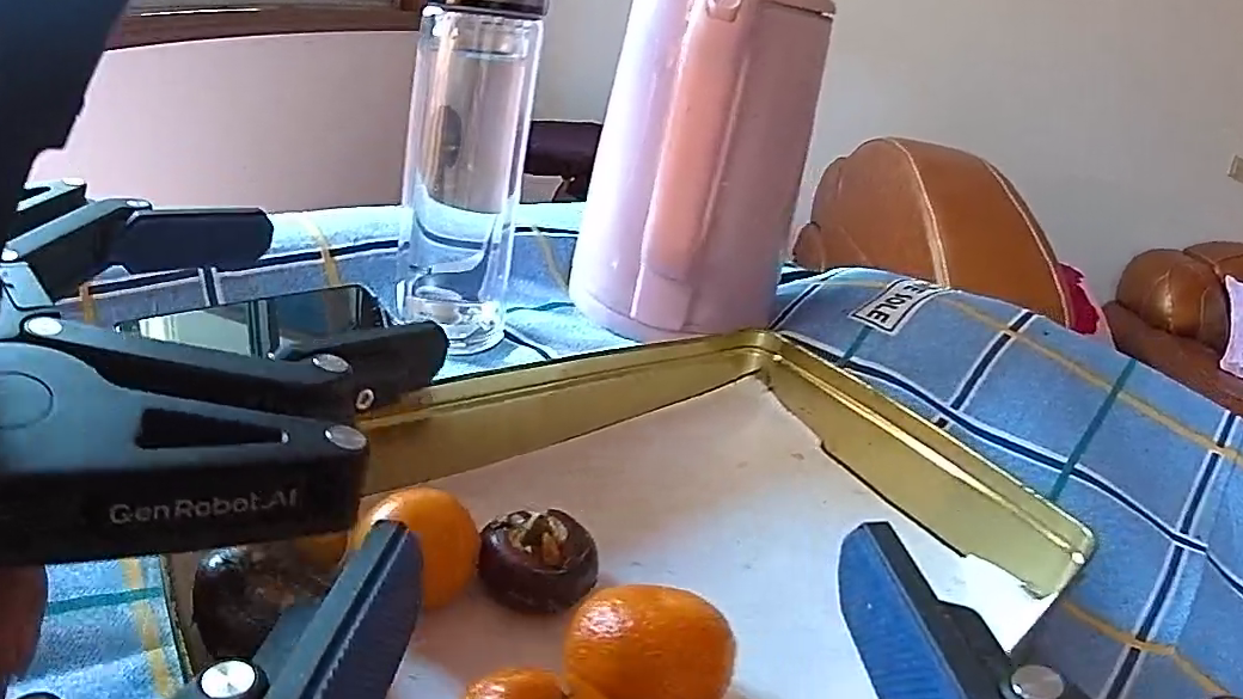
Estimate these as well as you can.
To get to the dark brown fruit at pixel (536, 555), must the checked blue cloth at pixel (1240, 571) move right or left in the picture? Answer: left
The checked blue cloth at pixel (1240, 571) is the destination. Which way should the pink kettle be pushed: left or right? Answer: right
Okay, so there's the dark brown fruit at pixel (536, 555). Is the pink kettle farther from the camera than that, or closer? Answer: farther
